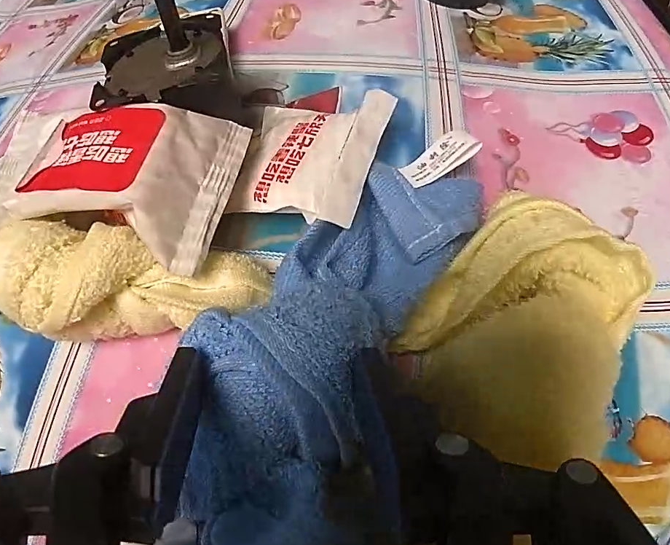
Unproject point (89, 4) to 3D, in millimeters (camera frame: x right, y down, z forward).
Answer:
(-239, -270, 341)

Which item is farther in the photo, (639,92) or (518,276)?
(639,92)

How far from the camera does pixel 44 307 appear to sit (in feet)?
0.43

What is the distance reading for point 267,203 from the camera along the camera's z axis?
0.18 m

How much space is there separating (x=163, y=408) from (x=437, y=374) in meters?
0.08

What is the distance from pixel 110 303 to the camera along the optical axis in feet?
0.46

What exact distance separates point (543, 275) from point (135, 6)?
391mm

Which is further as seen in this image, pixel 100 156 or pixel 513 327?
pixel 100 156

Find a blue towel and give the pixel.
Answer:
[296,407]

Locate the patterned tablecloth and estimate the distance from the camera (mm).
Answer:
(595, 145), 201 mm

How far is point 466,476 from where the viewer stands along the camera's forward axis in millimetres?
73

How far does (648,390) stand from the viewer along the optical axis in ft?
0.46

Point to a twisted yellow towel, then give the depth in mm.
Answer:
[85,283], 131 mm

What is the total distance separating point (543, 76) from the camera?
23.3 centimetres

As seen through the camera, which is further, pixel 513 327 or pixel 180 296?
pixel 180 296

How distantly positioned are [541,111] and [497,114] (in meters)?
0.03

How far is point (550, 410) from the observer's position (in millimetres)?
103

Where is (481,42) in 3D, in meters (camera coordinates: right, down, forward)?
(0.100, -0.146, 0.255)

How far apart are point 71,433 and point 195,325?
8.2cm

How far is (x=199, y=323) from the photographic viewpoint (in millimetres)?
122
